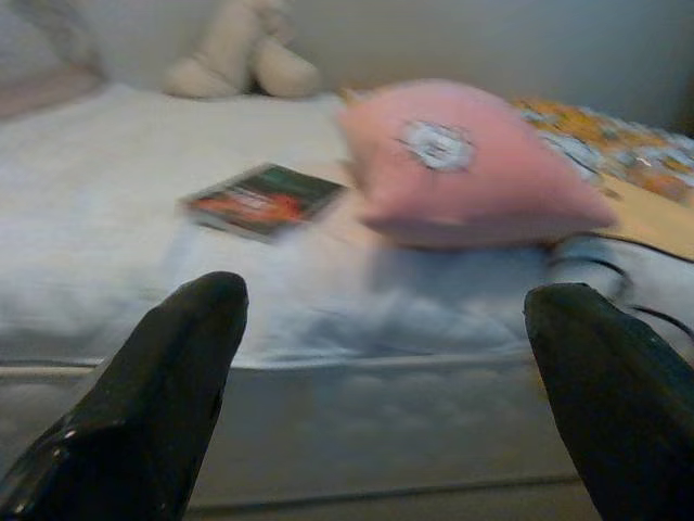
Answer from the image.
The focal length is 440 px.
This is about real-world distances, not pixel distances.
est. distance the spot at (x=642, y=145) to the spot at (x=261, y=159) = 78.0 centimetres
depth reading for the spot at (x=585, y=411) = 7.7 centimetres
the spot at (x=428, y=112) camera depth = 51.4 centimetres
